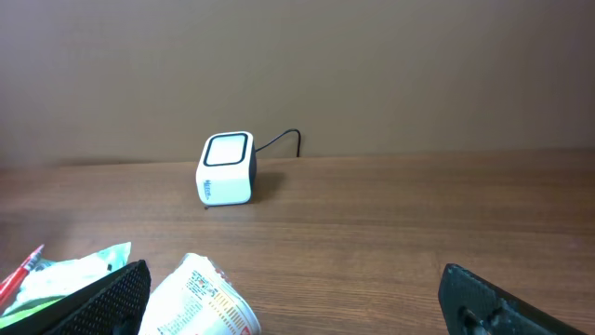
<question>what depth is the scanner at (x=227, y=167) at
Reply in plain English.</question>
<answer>48.8 centimeters or so.</answer>
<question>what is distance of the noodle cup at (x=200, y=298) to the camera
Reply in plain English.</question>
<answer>Estimated at 23.0 centimeters.</answer>
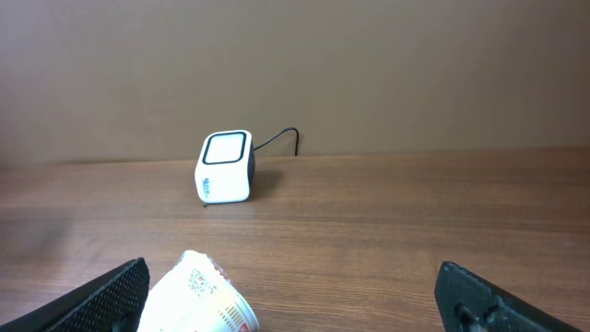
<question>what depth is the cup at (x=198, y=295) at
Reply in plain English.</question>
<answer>23.0 centimeters or so.</answer>
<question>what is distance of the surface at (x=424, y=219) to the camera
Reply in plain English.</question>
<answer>Estimated at 40.4 centimeters.</answer>
